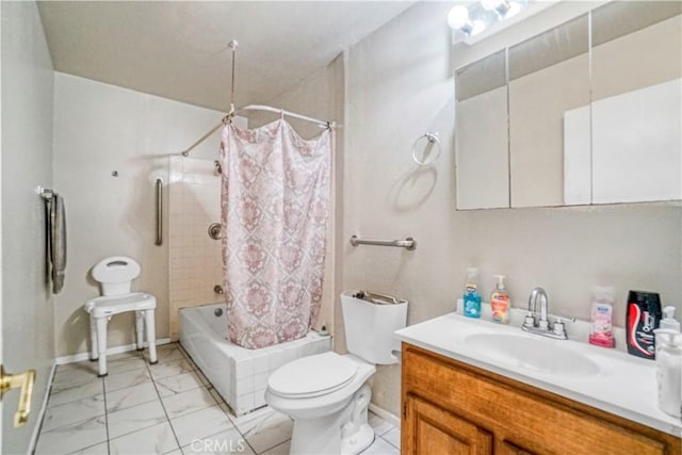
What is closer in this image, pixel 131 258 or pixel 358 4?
pixel 358 4

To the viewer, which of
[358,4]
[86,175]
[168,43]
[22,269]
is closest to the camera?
[22,269]

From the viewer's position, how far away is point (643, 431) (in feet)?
2.48

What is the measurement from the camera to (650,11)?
1074mm

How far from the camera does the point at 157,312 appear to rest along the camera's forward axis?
10.4 ft

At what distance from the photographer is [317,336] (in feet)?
7.95

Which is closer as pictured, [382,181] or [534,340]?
[534,340]

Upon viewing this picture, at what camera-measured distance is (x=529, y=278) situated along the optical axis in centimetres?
138

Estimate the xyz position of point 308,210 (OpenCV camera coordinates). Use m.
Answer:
(-0.23, -0.12, 2.31)

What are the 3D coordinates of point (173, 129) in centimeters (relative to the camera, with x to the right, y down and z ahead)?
(-166, -97, 323)

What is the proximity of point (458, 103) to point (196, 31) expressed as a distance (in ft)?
5.66

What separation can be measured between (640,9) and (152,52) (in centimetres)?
274

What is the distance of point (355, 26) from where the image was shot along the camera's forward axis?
6.71ft

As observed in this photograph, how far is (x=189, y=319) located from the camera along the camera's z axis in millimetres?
2820

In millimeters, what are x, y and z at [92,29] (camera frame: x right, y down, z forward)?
(-1606, -1279, 2109)

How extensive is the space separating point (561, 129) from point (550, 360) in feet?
2.86

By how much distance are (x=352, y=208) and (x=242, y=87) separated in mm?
1651

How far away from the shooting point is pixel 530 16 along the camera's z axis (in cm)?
135

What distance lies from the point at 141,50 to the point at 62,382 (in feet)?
8.18

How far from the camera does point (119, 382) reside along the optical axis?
2426mm

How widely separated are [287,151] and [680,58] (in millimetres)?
1837

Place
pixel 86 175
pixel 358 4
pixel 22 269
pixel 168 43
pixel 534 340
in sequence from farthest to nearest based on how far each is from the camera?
pixel 86 175
pixel 168 43
pixel 358 4
pixel 22 269
pixel 534 340

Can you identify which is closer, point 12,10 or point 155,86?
point 12,10
